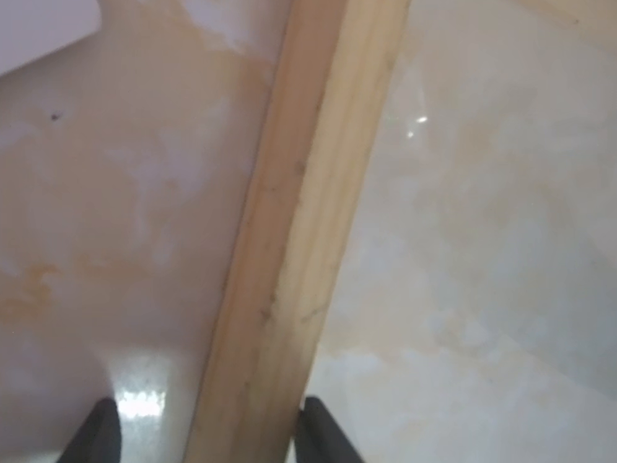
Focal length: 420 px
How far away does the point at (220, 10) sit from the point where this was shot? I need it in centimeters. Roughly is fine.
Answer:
Around 8 centimeters.
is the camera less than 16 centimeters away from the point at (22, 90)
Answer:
yes
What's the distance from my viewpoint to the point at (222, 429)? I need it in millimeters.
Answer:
Maybe 94 millimeters.
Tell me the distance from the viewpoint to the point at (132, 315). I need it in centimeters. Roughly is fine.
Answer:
About 9 centimeters.
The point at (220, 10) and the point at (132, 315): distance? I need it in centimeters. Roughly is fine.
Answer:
Estimated: 7 centimeters.
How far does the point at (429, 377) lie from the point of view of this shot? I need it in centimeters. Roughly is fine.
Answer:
Somewhere near 15 centimeters.
